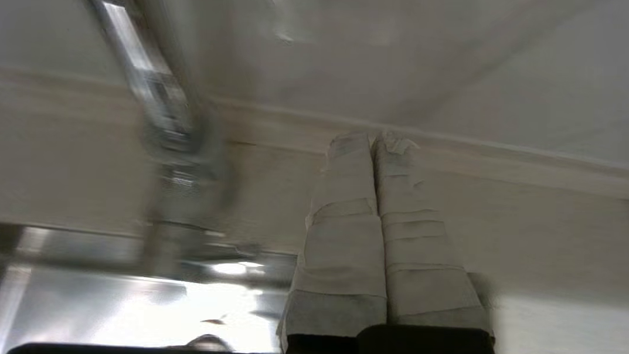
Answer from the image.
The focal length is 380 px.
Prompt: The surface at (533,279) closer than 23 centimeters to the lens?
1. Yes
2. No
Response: 2. No

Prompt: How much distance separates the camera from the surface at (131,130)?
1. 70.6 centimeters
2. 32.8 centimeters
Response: 2. 32.8 centimeters

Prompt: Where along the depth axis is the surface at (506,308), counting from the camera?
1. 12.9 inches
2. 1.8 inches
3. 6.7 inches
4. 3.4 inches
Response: 1. 12.9 inches

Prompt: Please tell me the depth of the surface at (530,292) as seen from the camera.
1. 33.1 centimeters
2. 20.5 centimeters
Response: 1. 33.1 centimeters

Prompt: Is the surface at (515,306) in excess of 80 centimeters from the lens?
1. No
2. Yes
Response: 1. No

